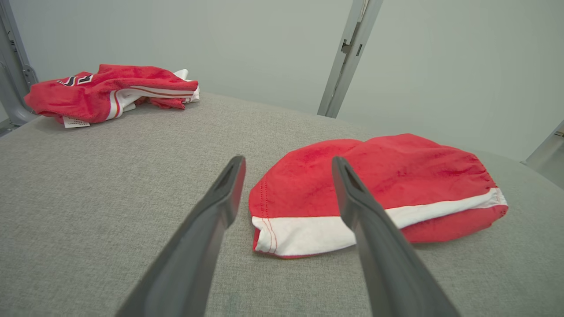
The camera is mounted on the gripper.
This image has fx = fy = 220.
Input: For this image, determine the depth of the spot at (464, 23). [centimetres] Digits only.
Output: 62.0
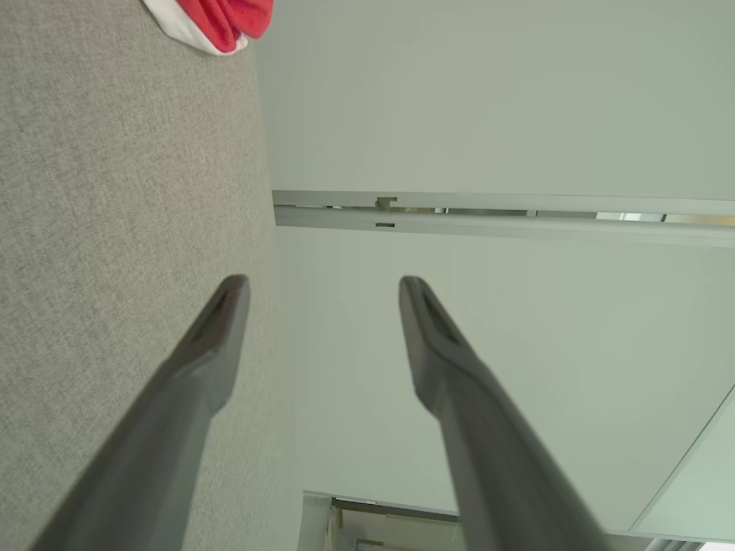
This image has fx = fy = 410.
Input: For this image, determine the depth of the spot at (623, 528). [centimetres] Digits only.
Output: 121.3
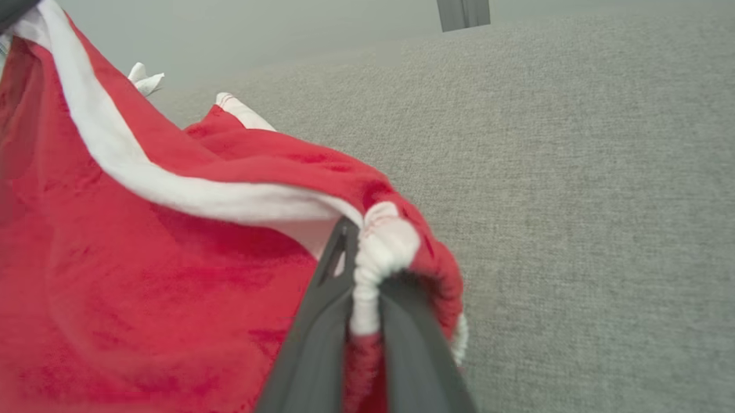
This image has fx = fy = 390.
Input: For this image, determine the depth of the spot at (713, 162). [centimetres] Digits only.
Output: 15.0
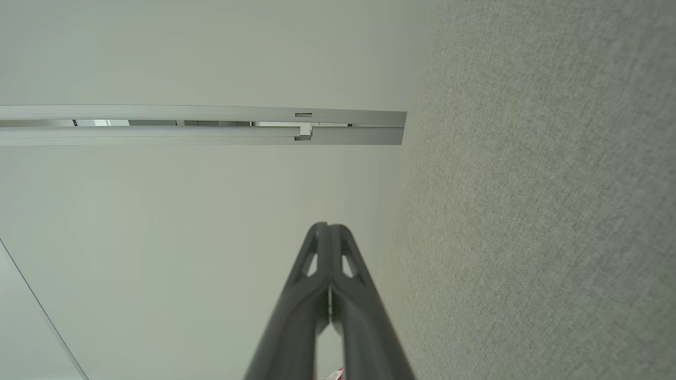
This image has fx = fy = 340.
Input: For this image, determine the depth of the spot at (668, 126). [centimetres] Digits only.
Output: 12.1
